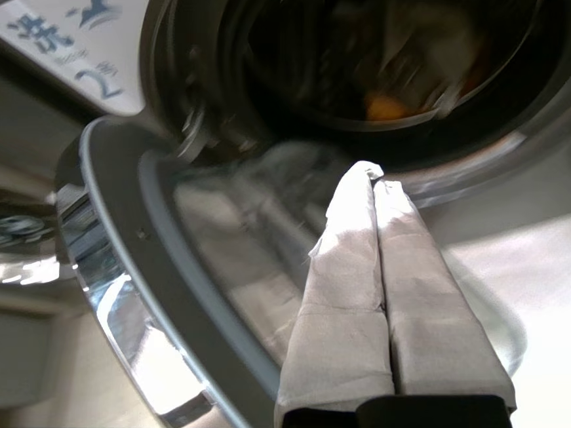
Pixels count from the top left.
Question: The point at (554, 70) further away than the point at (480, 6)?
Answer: no

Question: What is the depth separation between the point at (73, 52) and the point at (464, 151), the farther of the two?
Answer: 26.7 centimeters

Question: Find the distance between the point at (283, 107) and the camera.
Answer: 65.1 centimeters

